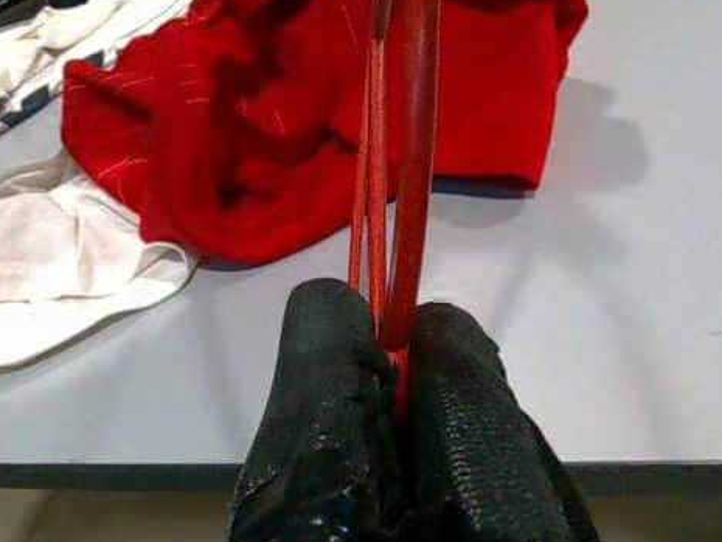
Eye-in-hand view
Is it pixel (65, 303) or pixel (705, 404) that's closer to the camera?
A: pixel (65, 303) B: pixel (705, 404)
B
For this photo, is pixel (656, 354) or pixel (182, 72) closer to the camera?
A: pixel (656, 354) B: pixel (182, 72)
A
How far back from the lens is pixel (292, 317)?
A: 3 inches B: 6 inches C: 2 inches
A
